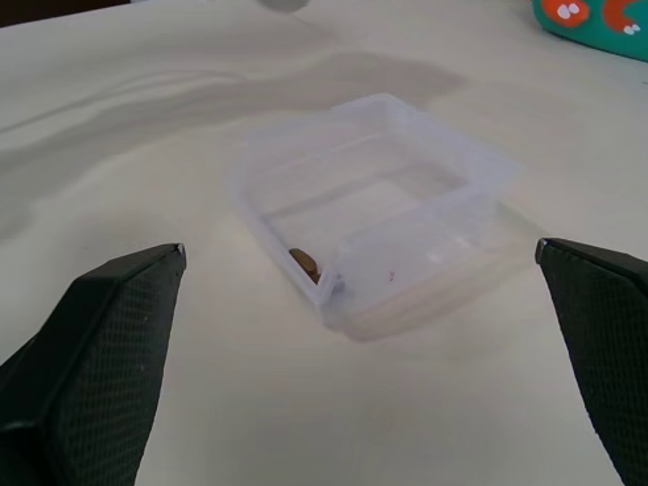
The distance between the camera and the spot at (353, 156) comes out to 33 cm.
The distance between the camera and the spot at (52, 478) comes out to 6 cm.
The distance between the camera and the spot at (521, 219) comes out to 28 cm.
The distance between the camera and the spot at (415, 399) comes out to 20 cm.
The distance between the camera and the spot at (537, 122) comes out to 36 cm.
